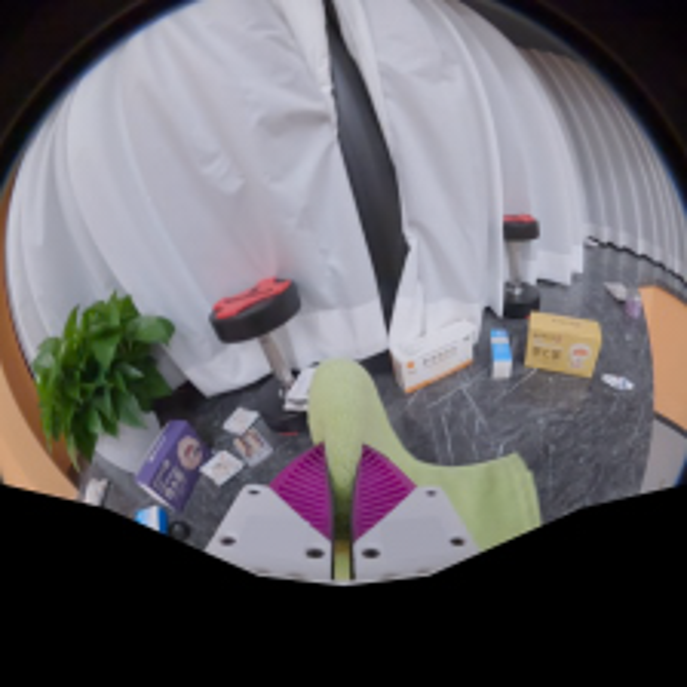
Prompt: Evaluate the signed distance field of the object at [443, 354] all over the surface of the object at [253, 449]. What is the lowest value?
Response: 27.6 centimeters

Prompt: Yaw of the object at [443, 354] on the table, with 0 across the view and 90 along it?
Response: 14 degrees

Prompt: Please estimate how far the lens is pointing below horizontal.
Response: 30 degrees

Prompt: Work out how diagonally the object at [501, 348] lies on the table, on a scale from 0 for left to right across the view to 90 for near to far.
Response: 60 degrees

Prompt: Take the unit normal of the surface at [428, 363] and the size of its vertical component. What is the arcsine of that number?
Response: 3 degrees

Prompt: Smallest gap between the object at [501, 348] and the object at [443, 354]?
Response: 4.3 centimeters

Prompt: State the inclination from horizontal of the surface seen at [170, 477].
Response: 87 degrees

